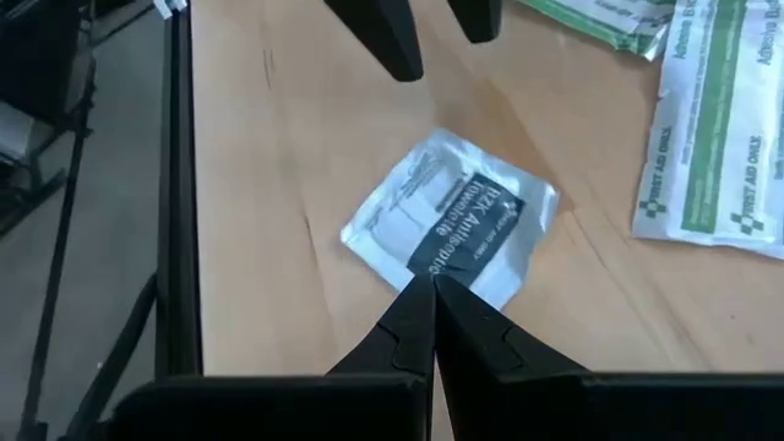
Prompt: For the tool to point directly at the white square antiseptic towelette packet @ [456, 218], does it move up or down in the camera picture?
Response: Up

Prompt: How far in front of the end effector tip, along its axis, is the white square antiseptic towelette packet @ [456, 218], in metres?
Response: 0.013 m

Prompt: How far to the left or right of where the gripper is pointing is the white square antiseptic towelette packet @ [456, 218], in metres?
Response: 0.006 m right

